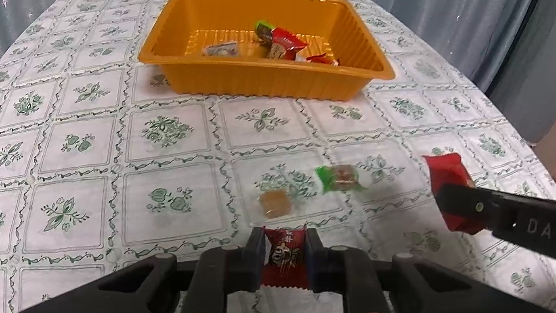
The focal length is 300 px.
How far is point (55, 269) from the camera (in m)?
0.174
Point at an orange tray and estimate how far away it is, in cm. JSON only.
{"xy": [252, 84], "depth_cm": 31.9}
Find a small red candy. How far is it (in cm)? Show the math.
Position in the image: (284, 257)
Opposite edges: (285, 228), (285, 287)
Size in the image = 287 − 228 = 59 px
Actual size ≈ 2.8 cm
Depth = focal length × actual size / size in the image = 300 × 2.8 / 59 = 14.2 cm
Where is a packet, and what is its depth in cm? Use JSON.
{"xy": [449, 170], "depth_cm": 18.1}
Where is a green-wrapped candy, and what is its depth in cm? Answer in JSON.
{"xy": [340, 177], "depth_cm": 27.8}
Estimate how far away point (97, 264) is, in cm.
18.7
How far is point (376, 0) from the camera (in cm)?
89.6
